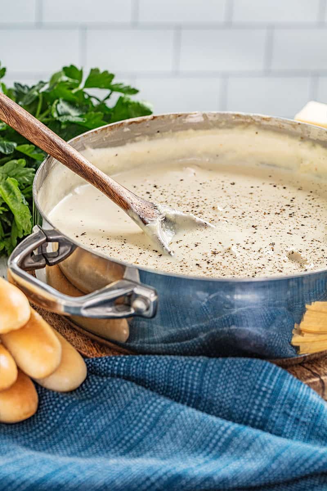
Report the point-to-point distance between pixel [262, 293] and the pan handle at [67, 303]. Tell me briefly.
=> Somewhere around 13.2cm.
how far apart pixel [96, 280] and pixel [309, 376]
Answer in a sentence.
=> They're about 16.9cm apart.
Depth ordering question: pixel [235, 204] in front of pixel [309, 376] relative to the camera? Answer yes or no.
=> no
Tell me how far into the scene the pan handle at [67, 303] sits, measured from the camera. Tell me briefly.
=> Maybe 66.1cm.
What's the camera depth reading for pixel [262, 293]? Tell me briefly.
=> Approximately 68.5cm.
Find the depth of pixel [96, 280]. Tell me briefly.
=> 71.7cm.
